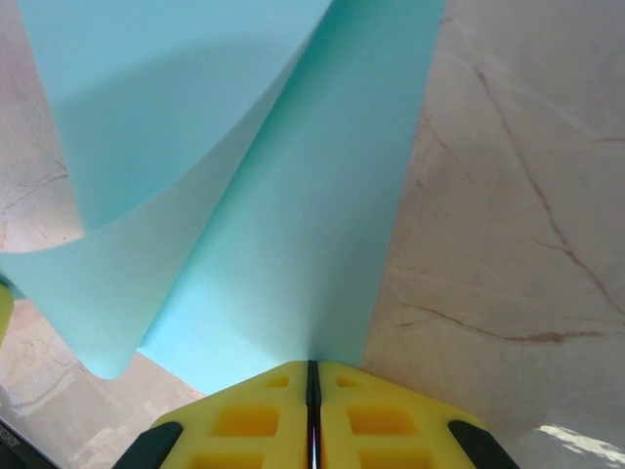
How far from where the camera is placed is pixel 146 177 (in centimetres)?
9.4

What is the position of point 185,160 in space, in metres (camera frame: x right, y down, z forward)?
(-0.027, -0.017, 0.085)

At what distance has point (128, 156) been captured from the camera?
95mm

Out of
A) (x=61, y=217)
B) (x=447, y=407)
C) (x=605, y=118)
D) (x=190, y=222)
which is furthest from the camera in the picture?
(x=61, y=217)

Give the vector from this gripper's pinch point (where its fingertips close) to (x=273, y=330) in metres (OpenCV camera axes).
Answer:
(-0.010, -0.012, 0.002)

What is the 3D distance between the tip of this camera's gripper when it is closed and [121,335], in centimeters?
8.0

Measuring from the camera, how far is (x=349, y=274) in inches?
2.96

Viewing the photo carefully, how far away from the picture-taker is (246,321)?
0.099m

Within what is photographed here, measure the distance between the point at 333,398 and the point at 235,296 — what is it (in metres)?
0.038

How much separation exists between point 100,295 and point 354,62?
0.109 m

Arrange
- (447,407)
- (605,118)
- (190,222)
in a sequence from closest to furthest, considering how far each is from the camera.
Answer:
(605,118), (447,407), (190,222)

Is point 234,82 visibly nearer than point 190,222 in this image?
Yes

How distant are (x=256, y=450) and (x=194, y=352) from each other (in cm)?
6.9

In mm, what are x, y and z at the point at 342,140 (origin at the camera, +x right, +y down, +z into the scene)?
(6, -16, 64)

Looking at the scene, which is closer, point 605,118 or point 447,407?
point 605,118

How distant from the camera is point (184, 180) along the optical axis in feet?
0.283

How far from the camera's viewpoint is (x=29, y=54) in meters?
0.100

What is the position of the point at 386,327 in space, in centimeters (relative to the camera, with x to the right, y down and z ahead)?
(1.6, 1.8, 7.6)

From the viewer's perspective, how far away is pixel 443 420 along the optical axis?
0.062m

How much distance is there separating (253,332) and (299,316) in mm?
18

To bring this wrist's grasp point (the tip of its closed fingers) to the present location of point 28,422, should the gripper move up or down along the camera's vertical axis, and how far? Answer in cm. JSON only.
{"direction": "down", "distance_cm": 11.5}

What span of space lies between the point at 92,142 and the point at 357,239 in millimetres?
78

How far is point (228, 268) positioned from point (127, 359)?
84 millimetres

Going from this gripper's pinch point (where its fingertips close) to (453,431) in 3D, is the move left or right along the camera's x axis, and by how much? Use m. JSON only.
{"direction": "right", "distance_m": 0.021}

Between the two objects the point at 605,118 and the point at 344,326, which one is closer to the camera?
the point at 605,118

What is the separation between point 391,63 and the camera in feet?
0.181

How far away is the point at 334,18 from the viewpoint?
2.23 inches
